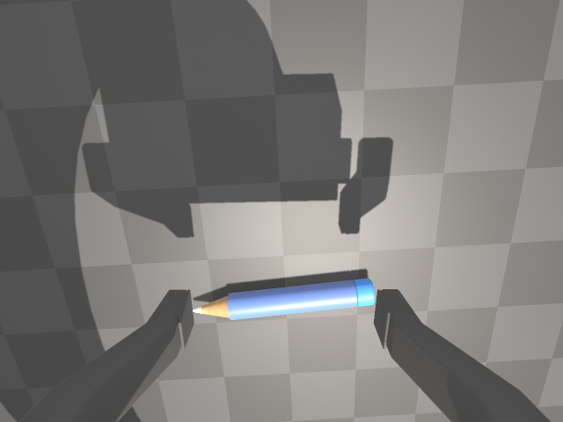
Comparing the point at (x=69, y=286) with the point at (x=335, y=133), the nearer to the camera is the point at (x=335, y=133).
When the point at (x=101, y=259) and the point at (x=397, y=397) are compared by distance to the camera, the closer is the point at (x=101, y=259).
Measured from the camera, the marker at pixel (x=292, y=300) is 201 mm away.
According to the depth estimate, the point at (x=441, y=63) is 172 mm from the camera.
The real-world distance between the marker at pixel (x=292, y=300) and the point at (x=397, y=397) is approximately 128 mm.
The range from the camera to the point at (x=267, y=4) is 161 mm.
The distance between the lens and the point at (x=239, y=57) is 169 mm.
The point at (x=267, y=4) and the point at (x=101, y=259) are 173 mm apart.
